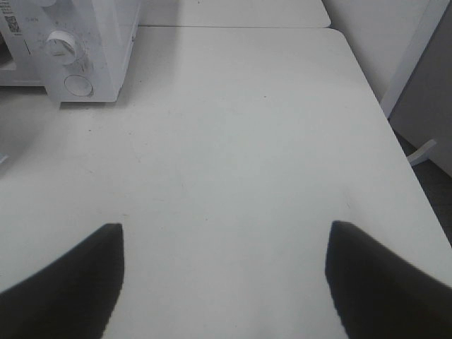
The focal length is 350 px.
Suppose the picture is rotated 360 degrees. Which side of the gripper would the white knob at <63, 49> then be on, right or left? Left
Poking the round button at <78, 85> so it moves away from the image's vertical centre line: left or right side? Right
